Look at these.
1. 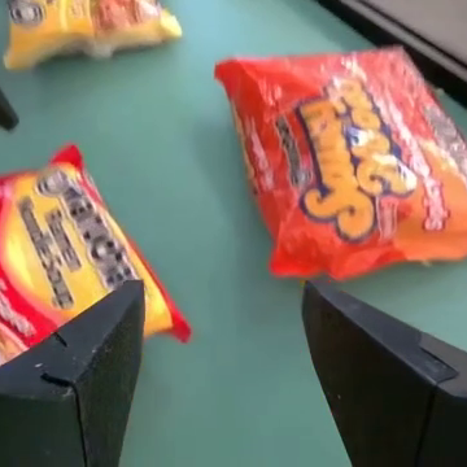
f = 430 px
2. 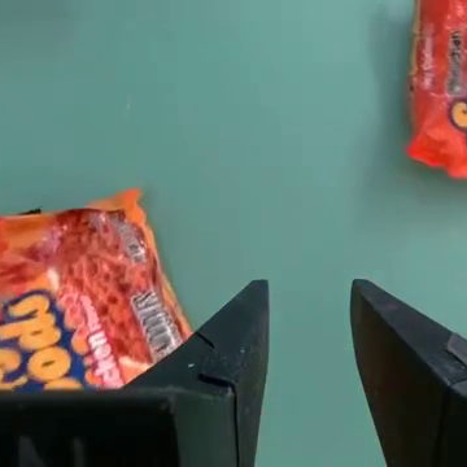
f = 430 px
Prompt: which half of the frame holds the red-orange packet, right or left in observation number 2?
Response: Left

